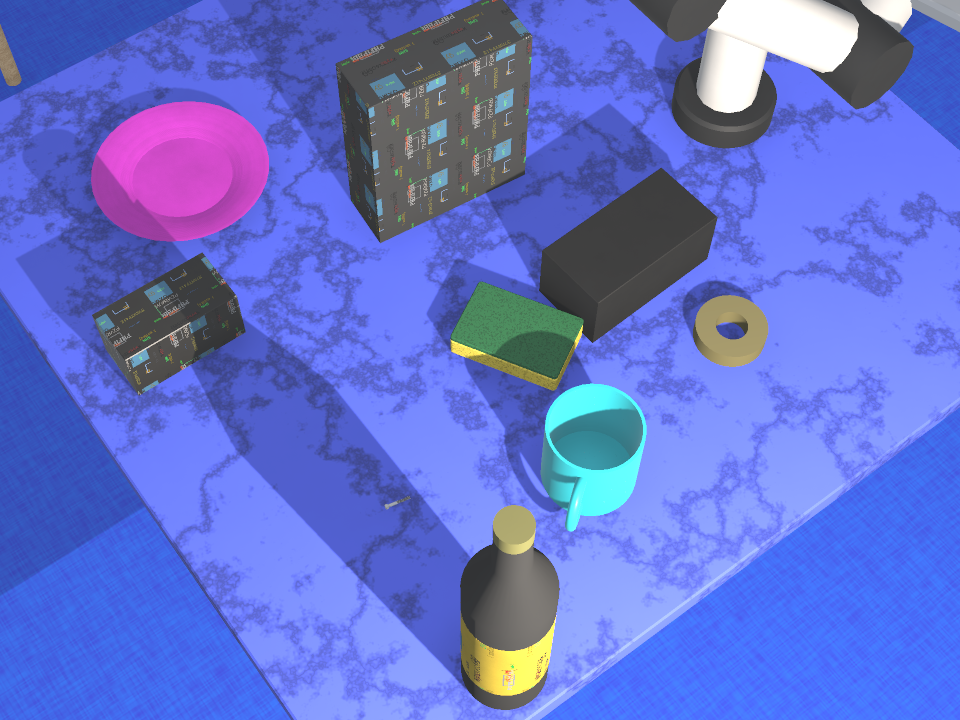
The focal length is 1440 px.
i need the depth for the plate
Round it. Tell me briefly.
Along the camera's viewing axis, the plate is 1.5 m out.
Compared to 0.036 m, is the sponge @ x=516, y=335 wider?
Yep
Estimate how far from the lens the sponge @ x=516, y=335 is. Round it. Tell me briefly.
Relative to the camera, the sponge @ x=516, y=335 sits at a depth of 1.4 m.
